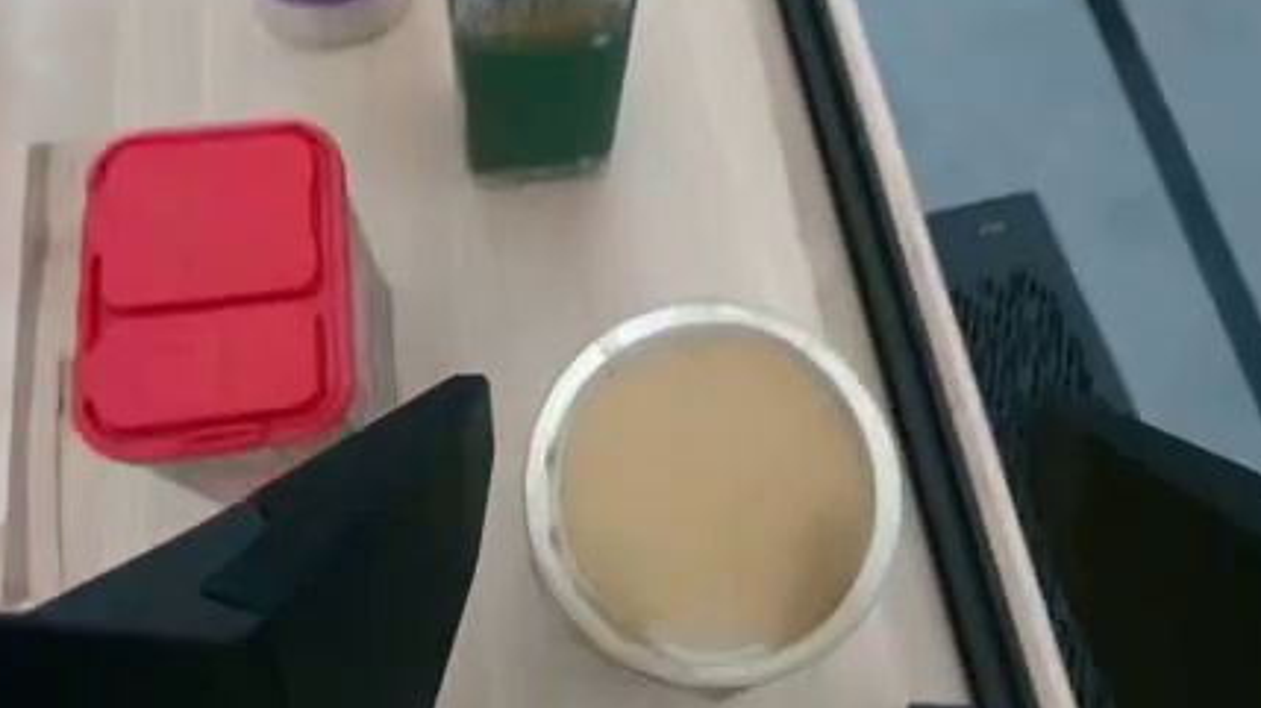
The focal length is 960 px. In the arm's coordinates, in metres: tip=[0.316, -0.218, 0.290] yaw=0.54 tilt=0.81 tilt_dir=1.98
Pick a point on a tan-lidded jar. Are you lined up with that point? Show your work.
Tan-lidded jar: at (712, 459)
Spot straight below the gripper: (709, 497)
Error right in the image ~ 0.000 m
Error up in the image ~ 0.006 m
Image right, in the arm's axes = (cos(yaw), sin(yaw)) = (cos(0.54), sin(0.54)) = (0.858, 0.514)
Image up, in the arm's axes = (-sin(yaw), cos(yaw)) = (-0.514, 0.858)
Move = error right * image right + error up * image up = 0.000 * (0.858, 0.514) + 0.006 * (-0.514, 0.858) = (-0.003, 0.005) m
New position = tip + move = (0.316, -0.218) + (-0.003, 0.005) = (0.313, -0.213) m
Length of the move = sqrt((-0.003)**2 + 0.005**2) = 0.006 m
Lined up (within 0.02 m)? 0.006 < 0.02, so yes
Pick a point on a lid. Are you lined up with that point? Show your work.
Lid: at (216, 315)
Spot straight below the gripper: (709, 497)
Error right in the image ~ -0.086 m
Error up in the image ~ 0.035 m
Image right, in the arm's axes = (cos(yaw), sin(yaw)) = (cos(0.54), sin(0.54)) = (0.858, 0.514)
Image up, in the arm's axes = (-sin(yaw), cos(yaw)) = (-0.514, 0.858)
Move = error right * image right + error up * image up = -0.086 * (0.858, 0.514) + 0.035 * (-0.514, 0.858) = (-0.092, -0.014) m
New position = tip + move = (0.316, -0.218) + (-0.092, -0.014) = (0.224, -0.232) m
Length of the move = sqrt((-0.092)**2 + (-0.014)**2) = 0.093 m
Lined up (within 0.02 m)? 0.093 >= 0.02, so no
